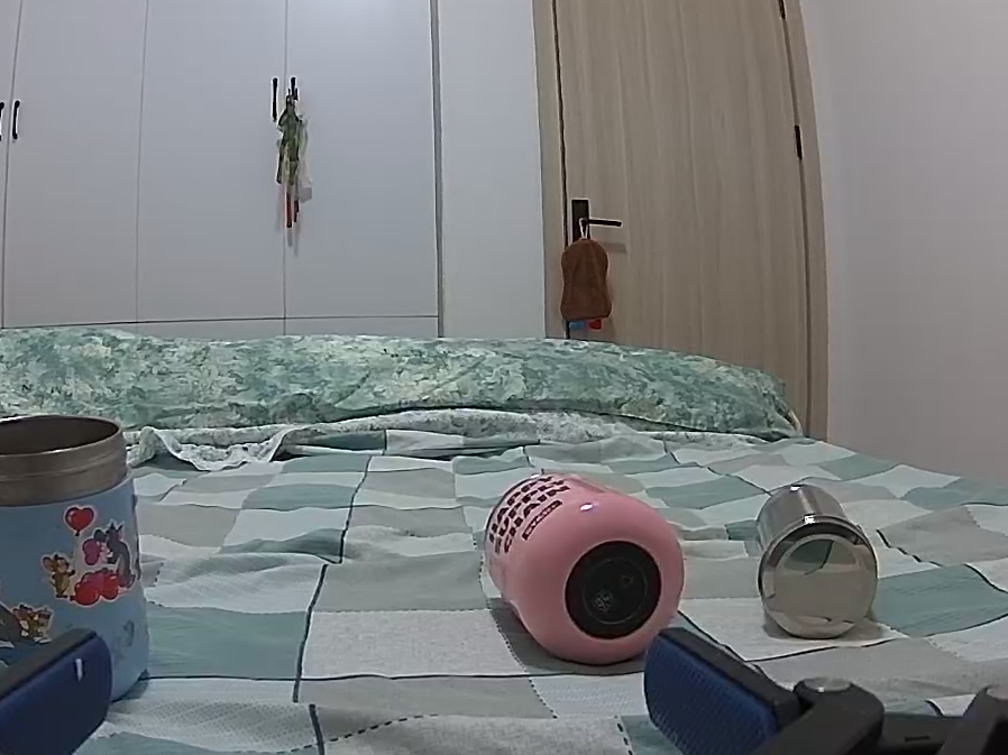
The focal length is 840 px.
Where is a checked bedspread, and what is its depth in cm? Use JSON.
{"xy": [385, 736], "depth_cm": 27.2}
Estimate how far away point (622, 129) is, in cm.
232.3
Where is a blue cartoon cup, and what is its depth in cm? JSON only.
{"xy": [42, 561], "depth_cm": 30.0}
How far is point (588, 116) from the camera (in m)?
2.317
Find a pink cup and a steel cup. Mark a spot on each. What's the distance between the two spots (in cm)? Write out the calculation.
Pink cup: at (586, 574), depth ~ 36.1 cm
Steel cup: at (817, 561), depth ~ 37.9 cm
Difference across the image ~ 12.9 cm
Depth difference = 37.9 - 36.1 = 1.8 cm
Distance = sqrt(difference across the image**2 + depth difference**2) = sqrt(12.9**2 + 1.8**2) = 13.0 cm
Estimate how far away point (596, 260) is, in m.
2.306
